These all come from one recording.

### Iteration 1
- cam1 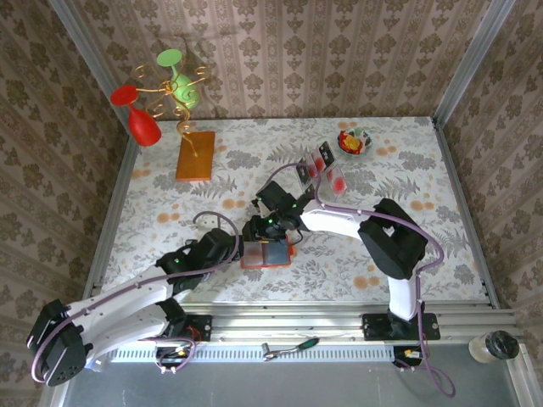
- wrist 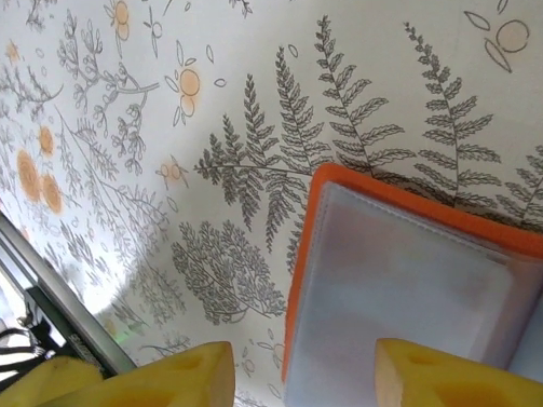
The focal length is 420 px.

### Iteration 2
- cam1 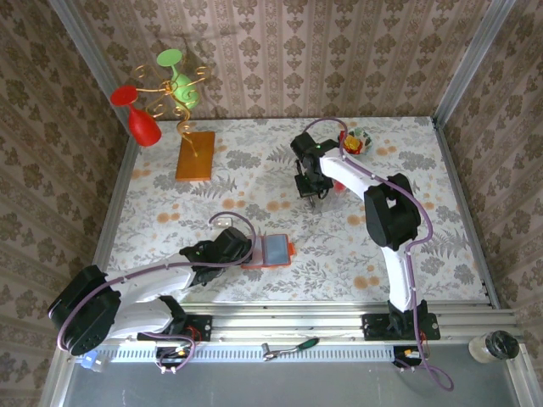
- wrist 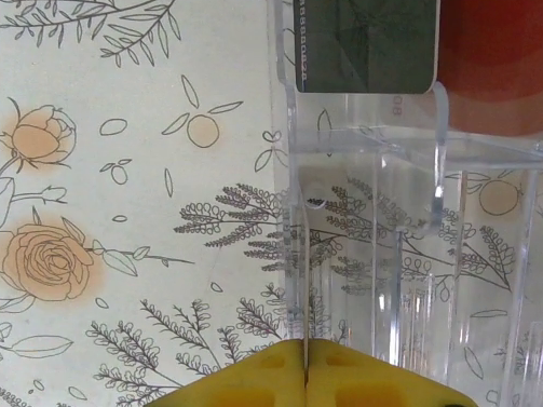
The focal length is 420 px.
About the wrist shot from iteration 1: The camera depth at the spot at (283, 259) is 16.7 cm.
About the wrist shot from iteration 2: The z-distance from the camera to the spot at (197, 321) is 13.9 cm.
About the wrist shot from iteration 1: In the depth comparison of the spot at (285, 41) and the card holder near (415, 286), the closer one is the card holder near (415, 286).
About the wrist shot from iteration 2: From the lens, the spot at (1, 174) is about 12.9 cm away.
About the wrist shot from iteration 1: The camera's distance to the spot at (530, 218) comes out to 10.3 cm.
